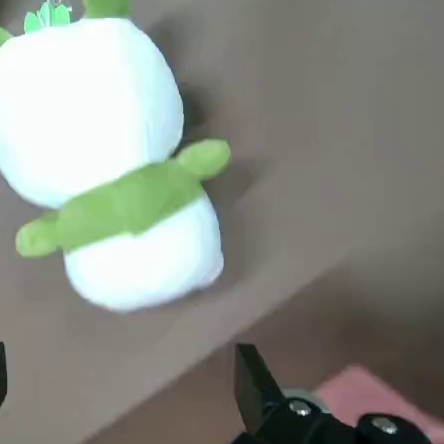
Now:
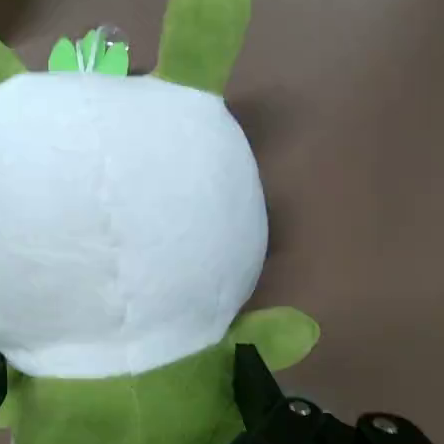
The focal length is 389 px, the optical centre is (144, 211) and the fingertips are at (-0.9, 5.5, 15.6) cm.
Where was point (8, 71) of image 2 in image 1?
[5, 38]
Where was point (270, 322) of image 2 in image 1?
[196, 148]
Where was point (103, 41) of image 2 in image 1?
[52, 7]
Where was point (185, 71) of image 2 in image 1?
[100, 9]
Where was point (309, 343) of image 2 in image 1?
[225, 156]
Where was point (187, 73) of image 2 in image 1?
[102, 9]
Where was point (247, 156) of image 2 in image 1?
[152, 50]
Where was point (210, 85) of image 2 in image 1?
[117, 13]
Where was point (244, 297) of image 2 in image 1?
[174, 136]
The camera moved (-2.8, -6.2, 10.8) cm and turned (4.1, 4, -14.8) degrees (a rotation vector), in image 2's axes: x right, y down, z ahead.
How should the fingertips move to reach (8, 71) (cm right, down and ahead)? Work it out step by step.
Same point in image 1: (5, 38)
Lens distortion: small, but the parallax is too slight for a reliable depth
Depth by eye ≈ 14.2 cm
Right of the camera = (x - centre x) * depth / focal length = (8 - 144) * 14.2 / 389 = -5.0 cm
Down from the camera = (y - centre y) * depth / focal length = (71 - 211) * 14.2 / 389 = -5.1 cm
From the fingertips = (right, down, depth) - fingertips = (-5.0, -5.1, 14.2) - (-0.9, 5.5, 15.6) = (-4.1, -10.6, -1.4) cm
Would closing now pinch that exact spot? no
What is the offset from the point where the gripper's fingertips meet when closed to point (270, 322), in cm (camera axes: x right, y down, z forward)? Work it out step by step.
Same point in image 1: (196, 148)
Lens distortion: small
With the camera's turn undone = (196, 148) rotated by (-4.1, -4, 14.8) degrees = (179, 188)
Shift in y = 188 - 322 = -134 px
Pixels from centre = 188 - 211 = -23 px
Depth = (focal length * move down - pixels from centre * move ahead) / shift = (389 * (-6.2) - (-23) * 10.8) / (-134) = (-2411.8 - (-248.4)) / (-134) = -2163.4 / (-134) = 16.1 cm
Right of the camera = (x - centre x) * depth / focal length = (270 - 144) * 16.1 / 389 = 5.2 cm
Down from the camera = (y - centre y) * depth / focal length = (322 - 211) * 16.1 / 389 = 4.6 cm
From the fingertips = (right, down, depth) - fingertips = (5.2, 4.6, 16.1) - (-0.9, 5.5, 15.6) = (6.1, -0.9, 0.5) cm
Would closing now pinch that exact spot? no
